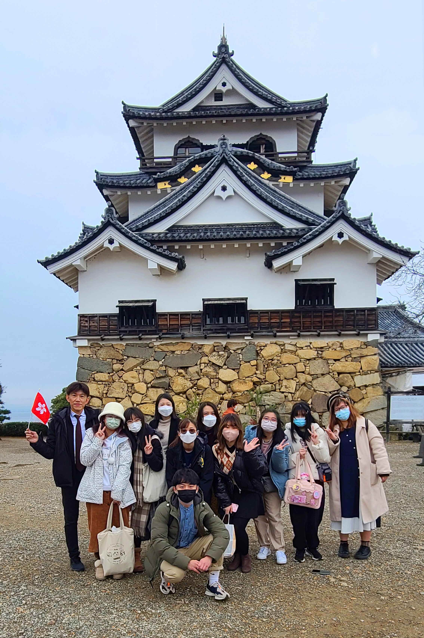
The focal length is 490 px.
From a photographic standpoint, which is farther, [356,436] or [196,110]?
[196,110]

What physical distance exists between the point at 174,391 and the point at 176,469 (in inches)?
306

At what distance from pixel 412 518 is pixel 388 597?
2.83 meters

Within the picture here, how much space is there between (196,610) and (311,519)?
147 cm

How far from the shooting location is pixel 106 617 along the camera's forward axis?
12.1ft

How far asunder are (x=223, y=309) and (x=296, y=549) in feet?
26.3

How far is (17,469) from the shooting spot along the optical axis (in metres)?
11.6

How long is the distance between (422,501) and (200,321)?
6673 mm

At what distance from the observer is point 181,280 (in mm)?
12531

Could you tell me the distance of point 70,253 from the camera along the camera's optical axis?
12133mm

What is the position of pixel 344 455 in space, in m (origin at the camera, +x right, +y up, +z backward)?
(1.34, -1.38, -4.92)

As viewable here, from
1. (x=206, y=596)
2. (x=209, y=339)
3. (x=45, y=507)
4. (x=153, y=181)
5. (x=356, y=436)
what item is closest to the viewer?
(x=206, y=596)

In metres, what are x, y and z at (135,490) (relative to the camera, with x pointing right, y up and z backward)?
(-0.71, -1.58, -4.51)

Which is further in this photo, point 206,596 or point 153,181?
point 153,181

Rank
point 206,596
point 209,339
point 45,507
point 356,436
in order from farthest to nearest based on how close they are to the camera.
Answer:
point 209,339, point 45,507, point 356,436, point 206,596

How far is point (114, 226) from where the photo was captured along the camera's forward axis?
12.0m

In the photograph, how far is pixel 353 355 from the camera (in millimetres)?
12180

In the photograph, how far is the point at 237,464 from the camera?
4.45 m

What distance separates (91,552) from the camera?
4.59 m

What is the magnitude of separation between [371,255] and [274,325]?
9.62 ft

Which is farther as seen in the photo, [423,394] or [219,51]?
[219,51]

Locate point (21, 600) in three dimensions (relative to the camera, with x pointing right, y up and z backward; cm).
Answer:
(-157, -233, -404)

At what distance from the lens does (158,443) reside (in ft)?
14.7
